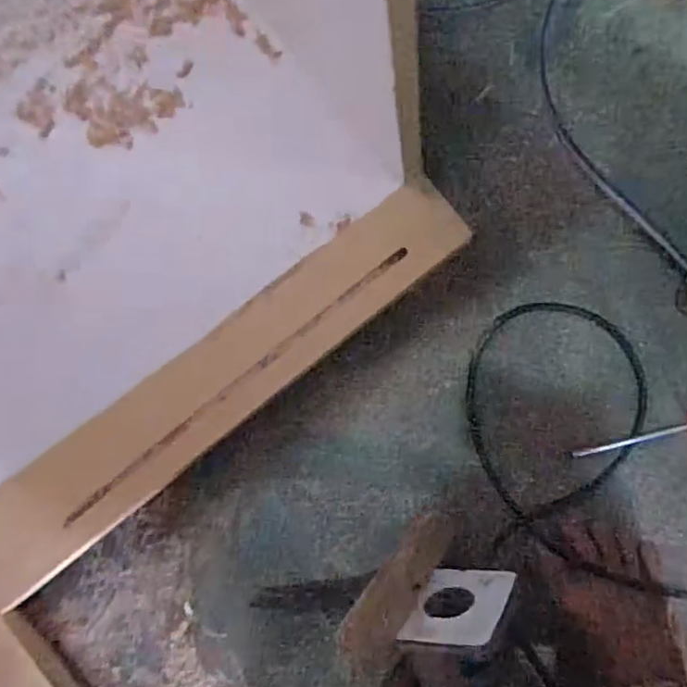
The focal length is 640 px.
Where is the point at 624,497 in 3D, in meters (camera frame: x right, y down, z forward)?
(0.244, 0.134, 0.527)

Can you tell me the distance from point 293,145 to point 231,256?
0.378 feet

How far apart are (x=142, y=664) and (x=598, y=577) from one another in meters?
0.396

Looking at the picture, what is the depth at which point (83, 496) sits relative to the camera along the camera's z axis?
54.3cm

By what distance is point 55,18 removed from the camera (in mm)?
600

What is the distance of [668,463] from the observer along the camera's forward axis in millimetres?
531

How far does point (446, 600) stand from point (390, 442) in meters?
0.146

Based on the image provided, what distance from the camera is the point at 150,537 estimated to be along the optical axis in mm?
580

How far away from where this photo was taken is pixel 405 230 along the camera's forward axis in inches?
20.91

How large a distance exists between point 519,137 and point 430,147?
0.274ft

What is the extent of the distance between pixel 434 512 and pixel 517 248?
0.245m

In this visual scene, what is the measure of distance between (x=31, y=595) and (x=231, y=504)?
0.567ft

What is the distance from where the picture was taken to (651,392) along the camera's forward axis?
0.540 m

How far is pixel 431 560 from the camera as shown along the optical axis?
1.760ft

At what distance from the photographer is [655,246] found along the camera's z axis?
0.537 m

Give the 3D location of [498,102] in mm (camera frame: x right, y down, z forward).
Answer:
(143, -218, 574)

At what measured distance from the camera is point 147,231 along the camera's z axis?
576mm

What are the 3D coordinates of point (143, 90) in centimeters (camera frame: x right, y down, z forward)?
(-16.7, -21.6, 57.5)
